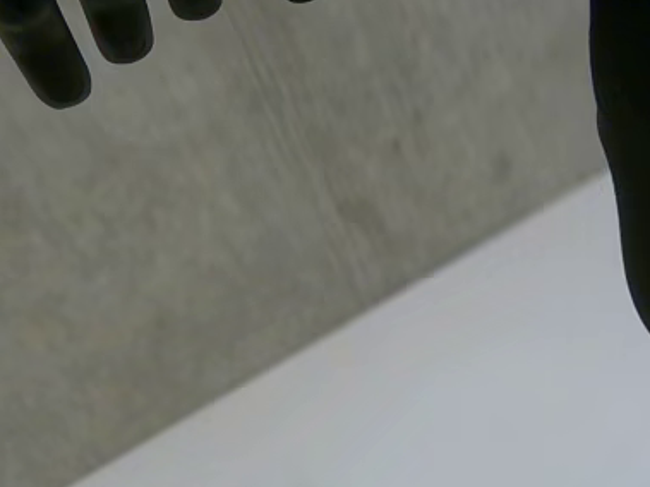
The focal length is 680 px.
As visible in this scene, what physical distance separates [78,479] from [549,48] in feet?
2.262

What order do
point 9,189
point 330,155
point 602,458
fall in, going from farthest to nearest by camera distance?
1. point 330,155
2. point 9,189
3. point 602,458

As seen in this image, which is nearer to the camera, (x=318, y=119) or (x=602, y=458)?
(x=602, y=458)

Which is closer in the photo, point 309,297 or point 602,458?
point 602,458

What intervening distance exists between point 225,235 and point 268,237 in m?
0.045

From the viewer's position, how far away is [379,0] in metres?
0.699

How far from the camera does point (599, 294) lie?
60.4cm

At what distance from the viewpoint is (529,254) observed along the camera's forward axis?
0.713m

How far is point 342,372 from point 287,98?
0.913ft

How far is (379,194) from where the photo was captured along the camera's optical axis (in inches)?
28.69

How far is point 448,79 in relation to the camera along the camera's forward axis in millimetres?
737

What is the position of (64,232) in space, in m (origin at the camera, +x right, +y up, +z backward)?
(-0.242, 0.010, -0.624)

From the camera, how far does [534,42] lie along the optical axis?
76.8 centimetres

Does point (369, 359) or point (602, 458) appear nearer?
point (602, 458)

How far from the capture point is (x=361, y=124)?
710 mm

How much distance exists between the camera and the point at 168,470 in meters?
0.619

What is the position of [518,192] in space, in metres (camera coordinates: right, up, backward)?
(0.227, 0.059, -0.789)

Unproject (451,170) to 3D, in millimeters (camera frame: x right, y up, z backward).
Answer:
(142, 81, -754)

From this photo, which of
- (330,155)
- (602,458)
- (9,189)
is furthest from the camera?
(330,155)

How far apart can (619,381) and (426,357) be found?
17.5 cm

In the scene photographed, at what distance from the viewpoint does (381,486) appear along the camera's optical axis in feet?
1.651

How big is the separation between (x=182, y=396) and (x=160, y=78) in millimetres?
316

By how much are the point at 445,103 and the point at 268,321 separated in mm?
305
